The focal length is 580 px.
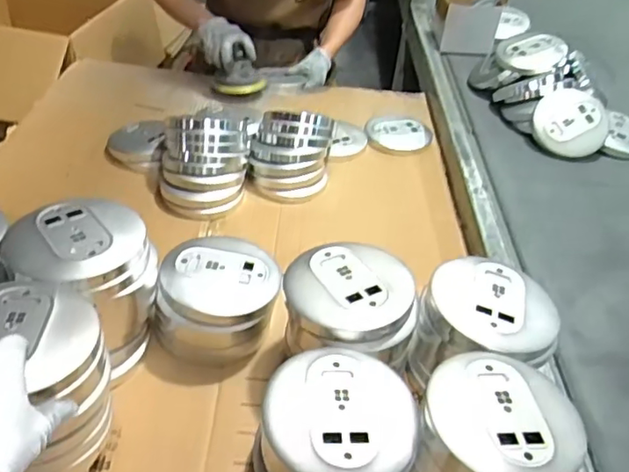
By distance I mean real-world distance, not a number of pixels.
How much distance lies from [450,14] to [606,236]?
617 mm

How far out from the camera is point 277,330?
2.168 feet

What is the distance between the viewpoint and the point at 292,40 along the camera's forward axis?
4.287ft

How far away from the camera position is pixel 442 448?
18.95 inches

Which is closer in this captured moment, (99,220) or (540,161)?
(99,220)

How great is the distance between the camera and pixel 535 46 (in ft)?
3.457

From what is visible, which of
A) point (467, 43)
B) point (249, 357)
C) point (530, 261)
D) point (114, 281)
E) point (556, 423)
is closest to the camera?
point (556, 423)

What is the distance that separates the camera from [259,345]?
64.4cm

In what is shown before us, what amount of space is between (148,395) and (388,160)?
59.1 cm

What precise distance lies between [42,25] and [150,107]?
2.406ft

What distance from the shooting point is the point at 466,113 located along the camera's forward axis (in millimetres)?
1046

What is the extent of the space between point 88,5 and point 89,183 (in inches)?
36.05

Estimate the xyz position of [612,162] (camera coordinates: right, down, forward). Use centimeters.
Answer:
(47.6, -11.8, 94.1)

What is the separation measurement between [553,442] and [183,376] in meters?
0.360

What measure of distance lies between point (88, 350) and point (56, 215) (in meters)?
0.177

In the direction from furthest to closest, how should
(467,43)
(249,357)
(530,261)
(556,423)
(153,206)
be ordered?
(467,43)
(153,206)
(530,261)
(249,357)
(556,423)

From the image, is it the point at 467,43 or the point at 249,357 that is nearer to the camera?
the point at 249,357

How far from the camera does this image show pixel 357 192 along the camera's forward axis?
94.9 centimetres

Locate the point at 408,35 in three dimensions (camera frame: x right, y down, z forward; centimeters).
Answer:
(23.1, -49.5, 143.9)

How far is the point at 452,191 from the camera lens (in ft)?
3.156

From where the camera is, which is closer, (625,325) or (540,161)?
(625,325)

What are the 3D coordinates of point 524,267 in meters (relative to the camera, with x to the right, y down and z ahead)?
(0.275, 0.041, 0.769)

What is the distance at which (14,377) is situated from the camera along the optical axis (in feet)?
1.231
